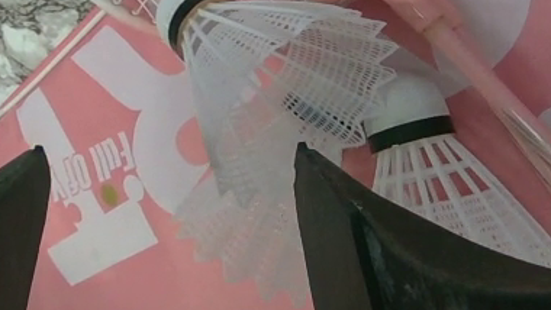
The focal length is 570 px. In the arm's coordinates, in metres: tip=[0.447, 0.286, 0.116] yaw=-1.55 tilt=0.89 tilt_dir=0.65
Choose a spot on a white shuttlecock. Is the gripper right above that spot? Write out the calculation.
White shuttlecock: pixel (427, 173)
Where the gripper would land: (261, 125)
Gap right in the image ≈ 0.051 m
Gap up in the image ≈ -0.009 m
Image right, in the arm's axes = (cos(yaw), sin(yaw)) = (cos(-1.55), sin(-1.55)) = (0.021, -1.000)
Image up, in the arm's axes = (-sin(yaw), cos(yaw)) = (1.000, 0.021)
Move = gap right × image right + gap up × image up = 0.051 × (0.021, -1.000) + (-0.009) × (1.000, 0.021) = (-0.008, -0.051) m
Goal = tip + move = (0.447, 0.286) + (-0.008, -0.051) = (0.439, 0.235) m
Length of the move = √((-0.008)² + (-0.051)²) = 0.052 m
Lined up (within 0.02 m)? 0.052 ≥ 0.02, so no
